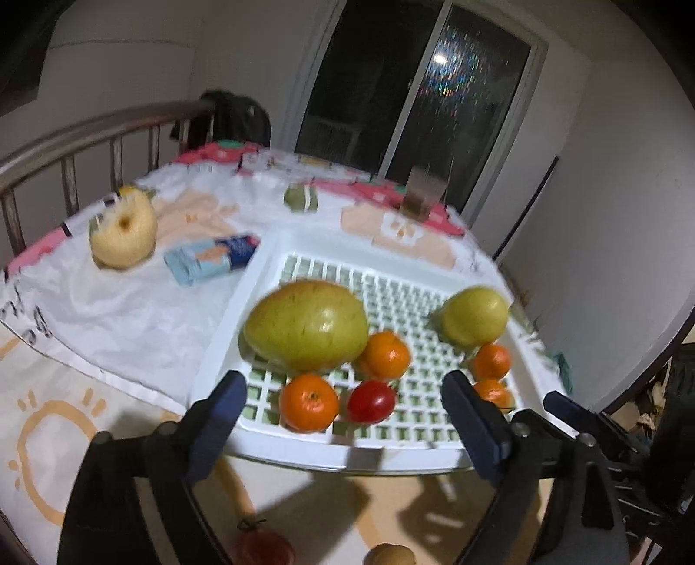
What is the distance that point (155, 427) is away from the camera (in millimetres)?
130

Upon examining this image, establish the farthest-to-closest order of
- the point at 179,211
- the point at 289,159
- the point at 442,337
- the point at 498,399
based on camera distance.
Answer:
the point at 289,159
the point at 179,211
the point at 442,337
the point at 498,399

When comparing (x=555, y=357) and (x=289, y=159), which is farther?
(x=555, y=357)

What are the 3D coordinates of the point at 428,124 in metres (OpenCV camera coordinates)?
(0.628, -1.284, 1.580)

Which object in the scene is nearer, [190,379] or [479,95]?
[190,379]

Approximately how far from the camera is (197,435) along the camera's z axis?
0.064 metres

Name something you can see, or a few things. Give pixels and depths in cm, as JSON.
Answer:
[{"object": "tabletop", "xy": [130, 313], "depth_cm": 16.9}, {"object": "white tray", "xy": [269, 244], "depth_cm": 26.9}, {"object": "tomato", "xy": [372, 401], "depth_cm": 16.3}]

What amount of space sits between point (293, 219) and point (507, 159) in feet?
6.360

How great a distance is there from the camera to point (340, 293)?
6.82 inches

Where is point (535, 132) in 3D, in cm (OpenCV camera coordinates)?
(143.4, -124.3, 130.1)

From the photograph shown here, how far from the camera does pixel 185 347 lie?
167mm

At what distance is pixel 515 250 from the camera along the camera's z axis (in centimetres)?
183.9

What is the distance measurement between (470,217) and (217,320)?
217.6 centimetres

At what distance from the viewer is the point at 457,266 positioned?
43.5 cm

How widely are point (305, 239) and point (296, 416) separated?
0.708 feet

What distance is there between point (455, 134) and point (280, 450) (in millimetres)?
2146

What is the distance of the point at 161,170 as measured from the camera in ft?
1.418

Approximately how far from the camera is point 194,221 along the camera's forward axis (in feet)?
0.989
